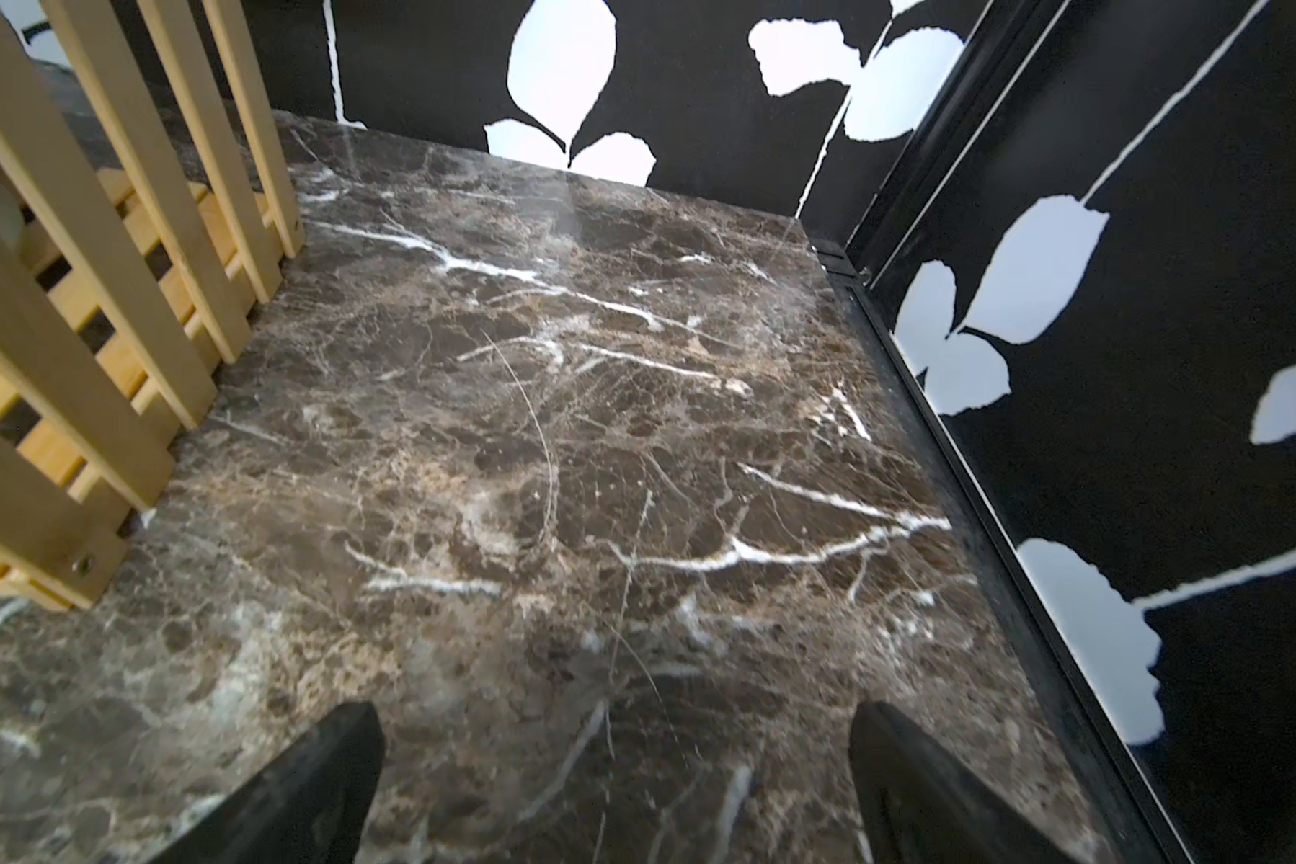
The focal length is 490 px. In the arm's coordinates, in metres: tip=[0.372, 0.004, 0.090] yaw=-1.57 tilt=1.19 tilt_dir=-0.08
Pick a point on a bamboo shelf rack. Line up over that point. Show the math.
Bamboo shelf rack: at (40, 548)
Going straight down, the gripper lands at: (565, 787)
Offset right in the image: about -0.157 m
Offset up in the image: about 0.044 m
Image right, in the arm's axes = (cos(yaw), sin(yaw)) = (cos(-1.57), sin(-1.57)) = (0.001, -1.000)
Image up, in the arm's axes = (-sin(yaw), cos(yaw)) = (1.000, 0.001)
Move = offset right * image right + offset up * image up = -0.157 * (0.001, -1.000) + 0.044 * (1.000, 0.001) = (0.044, 0.157) m
Goal = tip + move = (0.372, 0.004) + (0.044, 0.157) = (0.416, 0.161) m
Length of the move = sqrt(0.044^2 + 0.157^2) = 0.163 m
Lined up before moving (within 0.02 m)? 0.163 >= 0.02, so no
